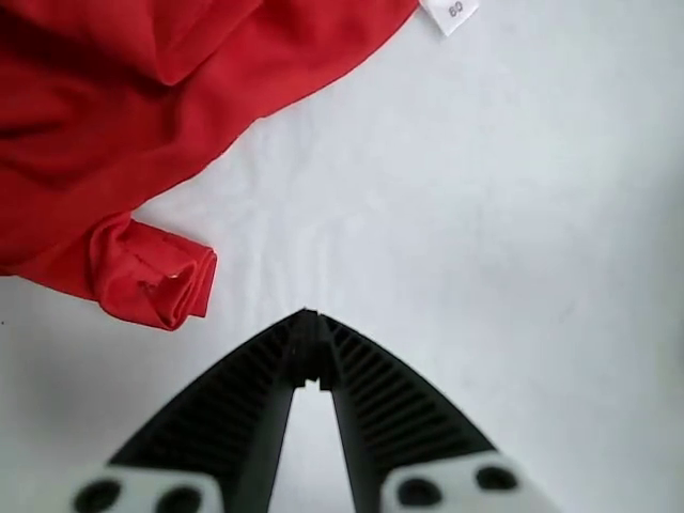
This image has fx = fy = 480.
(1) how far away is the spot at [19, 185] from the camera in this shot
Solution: 152 mm
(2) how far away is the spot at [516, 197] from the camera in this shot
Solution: 178 mm
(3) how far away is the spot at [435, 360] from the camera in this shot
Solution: 207 mm
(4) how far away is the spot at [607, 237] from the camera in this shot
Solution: 184 mm
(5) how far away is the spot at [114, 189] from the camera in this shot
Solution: 151 mm
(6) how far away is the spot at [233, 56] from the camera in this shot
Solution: 148 mm
